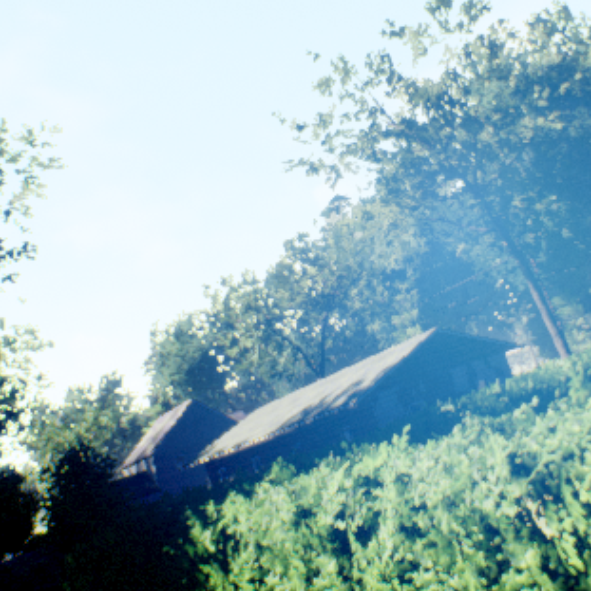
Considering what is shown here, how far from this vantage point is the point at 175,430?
2763 inches

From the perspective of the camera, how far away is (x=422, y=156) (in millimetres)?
37944

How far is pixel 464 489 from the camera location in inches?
260

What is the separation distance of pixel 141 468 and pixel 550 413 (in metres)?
70.4

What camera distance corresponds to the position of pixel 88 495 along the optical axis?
24401 mm

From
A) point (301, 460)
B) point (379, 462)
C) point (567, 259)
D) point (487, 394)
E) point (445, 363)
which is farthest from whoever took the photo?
point (567, 259)

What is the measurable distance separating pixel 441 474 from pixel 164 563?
29.3ft

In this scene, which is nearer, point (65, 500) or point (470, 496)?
point (470, 496)

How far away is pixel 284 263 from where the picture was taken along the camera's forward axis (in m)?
59.2

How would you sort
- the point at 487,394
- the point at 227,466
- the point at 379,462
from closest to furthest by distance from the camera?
1. the point at 379,462
2. the point at 487,394
3. the point at 227,466

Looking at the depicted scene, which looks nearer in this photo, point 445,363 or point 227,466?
point 445,363

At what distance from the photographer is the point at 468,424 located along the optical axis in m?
8.69

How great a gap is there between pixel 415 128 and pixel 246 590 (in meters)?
29.3

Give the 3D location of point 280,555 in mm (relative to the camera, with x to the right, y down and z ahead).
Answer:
(-114, 3836, 9954)

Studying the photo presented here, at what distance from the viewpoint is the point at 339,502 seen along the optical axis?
8859 millimetres

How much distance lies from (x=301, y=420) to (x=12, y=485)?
1003 inches

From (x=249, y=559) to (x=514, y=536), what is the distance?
19.0 ft

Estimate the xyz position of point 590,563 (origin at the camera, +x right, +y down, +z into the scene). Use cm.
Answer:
(274, 244, 563)

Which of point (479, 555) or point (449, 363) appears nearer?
point (479, 555)

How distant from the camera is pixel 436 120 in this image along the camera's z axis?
3414 cm

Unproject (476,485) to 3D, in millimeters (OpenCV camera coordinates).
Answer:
(1918, 1938, 6423)

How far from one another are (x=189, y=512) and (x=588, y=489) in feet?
30.7

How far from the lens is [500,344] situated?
3429 centimetres
